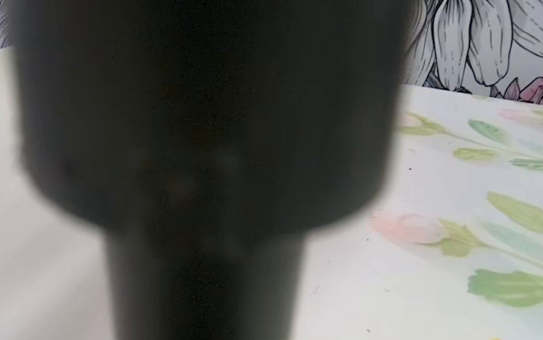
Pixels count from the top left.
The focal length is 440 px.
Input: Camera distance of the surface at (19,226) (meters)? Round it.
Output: It's about 0.24 metres away.
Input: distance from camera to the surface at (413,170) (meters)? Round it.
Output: Estimated at 0.36 metres.
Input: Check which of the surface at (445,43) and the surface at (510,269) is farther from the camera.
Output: It's the surface at (445,43).
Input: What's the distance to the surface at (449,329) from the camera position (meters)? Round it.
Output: About 0.21 metres from the camera.
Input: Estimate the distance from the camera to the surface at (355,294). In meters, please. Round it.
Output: I'd estimate 0.22 metres.
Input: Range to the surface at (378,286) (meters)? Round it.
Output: Looks like 0.23 metres.
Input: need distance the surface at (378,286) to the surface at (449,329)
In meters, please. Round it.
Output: They're about 0.04 metres apart.
